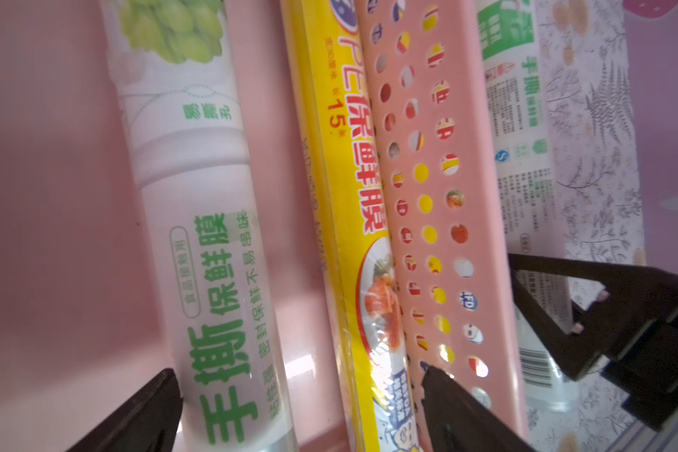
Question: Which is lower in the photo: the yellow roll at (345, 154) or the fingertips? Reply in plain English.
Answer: The fingertips are lower in the photo.

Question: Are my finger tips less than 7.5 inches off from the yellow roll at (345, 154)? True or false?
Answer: True

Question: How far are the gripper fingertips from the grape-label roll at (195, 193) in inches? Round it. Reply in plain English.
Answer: The grape-label roll at (195, 193) sits 3 inches from the gripper's fingertips.

